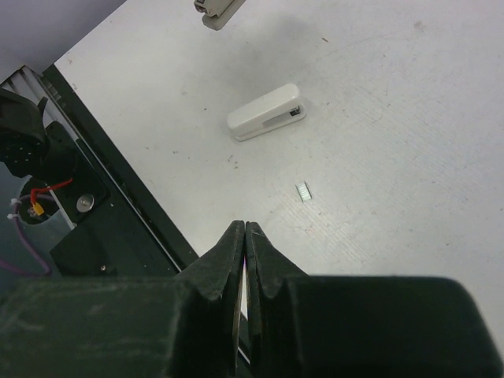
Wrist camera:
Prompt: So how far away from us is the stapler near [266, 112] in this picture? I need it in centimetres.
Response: That's 39.4 centimeters.

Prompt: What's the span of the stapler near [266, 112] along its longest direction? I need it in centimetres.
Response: It comes to about 10.3 centimeters.

